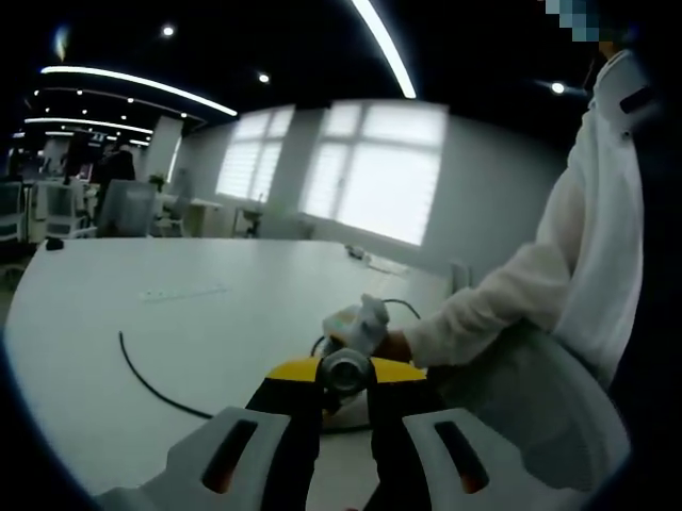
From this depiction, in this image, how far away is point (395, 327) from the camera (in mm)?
661

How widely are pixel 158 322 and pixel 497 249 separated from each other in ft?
8.43

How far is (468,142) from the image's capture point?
1.99 m

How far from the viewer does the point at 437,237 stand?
7.400 feet

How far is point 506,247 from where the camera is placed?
1.91 metres

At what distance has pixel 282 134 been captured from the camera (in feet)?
10.19

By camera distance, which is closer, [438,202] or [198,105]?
[438,202]

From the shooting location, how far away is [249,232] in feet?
10.23

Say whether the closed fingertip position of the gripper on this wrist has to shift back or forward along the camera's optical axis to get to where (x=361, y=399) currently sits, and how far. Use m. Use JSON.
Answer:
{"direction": "forward", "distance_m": 0.215}

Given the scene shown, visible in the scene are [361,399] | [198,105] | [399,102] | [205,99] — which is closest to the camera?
[361,399]

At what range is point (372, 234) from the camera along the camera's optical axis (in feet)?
8.49

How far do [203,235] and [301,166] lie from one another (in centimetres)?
183.8

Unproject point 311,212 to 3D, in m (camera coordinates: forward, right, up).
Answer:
(2.941, -0.432, 0.608)

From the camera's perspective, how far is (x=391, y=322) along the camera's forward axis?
2.296 ft

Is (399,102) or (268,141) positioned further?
(268,141)

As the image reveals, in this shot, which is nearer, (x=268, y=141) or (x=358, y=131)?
(x=358, y=131)

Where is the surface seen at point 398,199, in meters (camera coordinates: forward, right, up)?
(2.427, 0.606, 0.657)

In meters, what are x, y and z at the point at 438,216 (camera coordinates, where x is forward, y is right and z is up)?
(2.232, 1.007, 0.442)

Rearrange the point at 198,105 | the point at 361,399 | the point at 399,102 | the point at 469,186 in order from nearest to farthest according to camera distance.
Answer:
1. the point at 361,399
2. the point at 469,186
3. the point at 399,102
4. the point at 198,105

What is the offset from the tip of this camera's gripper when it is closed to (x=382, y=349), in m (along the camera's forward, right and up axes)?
(0.181, 0.050, -0.071)

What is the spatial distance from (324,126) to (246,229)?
1.93m

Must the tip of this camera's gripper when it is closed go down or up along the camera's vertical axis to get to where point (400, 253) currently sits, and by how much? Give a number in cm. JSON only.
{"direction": "up", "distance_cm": 10.4}

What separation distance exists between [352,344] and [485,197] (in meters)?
2.39

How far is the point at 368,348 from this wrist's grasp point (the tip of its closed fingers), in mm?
164

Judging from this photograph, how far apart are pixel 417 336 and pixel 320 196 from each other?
275.6cm

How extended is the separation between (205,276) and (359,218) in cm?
218.2

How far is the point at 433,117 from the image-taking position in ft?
7.01
